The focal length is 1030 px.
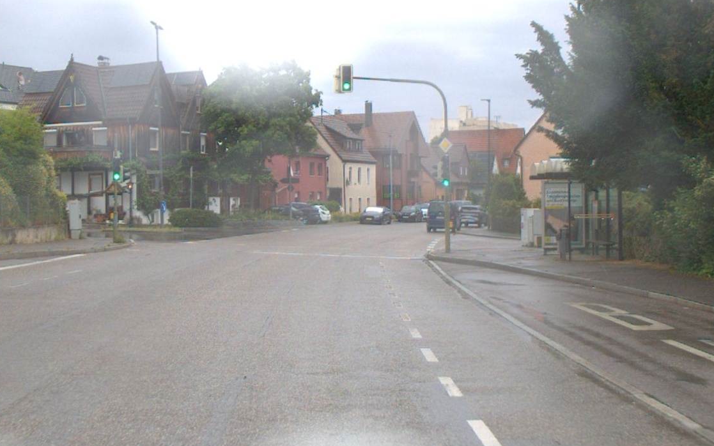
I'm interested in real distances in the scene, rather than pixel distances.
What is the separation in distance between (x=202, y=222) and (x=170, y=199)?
445 cm

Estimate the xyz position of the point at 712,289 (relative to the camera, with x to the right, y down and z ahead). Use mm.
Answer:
(6172, 1101, 18302)

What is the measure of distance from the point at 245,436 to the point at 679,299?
452 inches

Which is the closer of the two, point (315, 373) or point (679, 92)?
point (315, 373)

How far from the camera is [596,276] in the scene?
73.4 feet

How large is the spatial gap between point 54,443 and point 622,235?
23209 millimetres

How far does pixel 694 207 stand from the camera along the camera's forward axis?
21.3 m

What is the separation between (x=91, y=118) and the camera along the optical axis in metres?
63.9

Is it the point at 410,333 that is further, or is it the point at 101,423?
the point at 410,333

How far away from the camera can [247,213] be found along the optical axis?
67424 mm

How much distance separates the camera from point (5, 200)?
1321 inches

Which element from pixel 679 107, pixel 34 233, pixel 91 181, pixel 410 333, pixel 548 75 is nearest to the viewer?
pixel 410 333

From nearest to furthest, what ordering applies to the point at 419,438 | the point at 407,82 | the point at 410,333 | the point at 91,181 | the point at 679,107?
the point at 419,438 → the point at 410,333 → the point at 679,107 → the point at 407,82 → the point at 91,181

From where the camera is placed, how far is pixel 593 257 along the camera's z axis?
92.2ft

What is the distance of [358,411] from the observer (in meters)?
8.18

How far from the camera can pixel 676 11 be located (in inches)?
882

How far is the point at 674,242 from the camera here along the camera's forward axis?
23.8 m

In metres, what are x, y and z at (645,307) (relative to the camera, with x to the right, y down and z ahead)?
(4.66, 1.30, 16.96)

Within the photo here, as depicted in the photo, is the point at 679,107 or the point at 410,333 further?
the point at 679,107

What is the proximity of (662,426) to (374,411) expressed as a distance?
7.07 feet

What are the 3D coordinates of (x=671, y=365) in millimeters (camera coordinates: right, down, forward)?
(3207, 1389, 10720)

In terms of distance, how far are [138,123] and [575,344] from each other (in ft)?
175

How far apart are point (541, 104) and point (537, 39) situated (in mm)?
1489
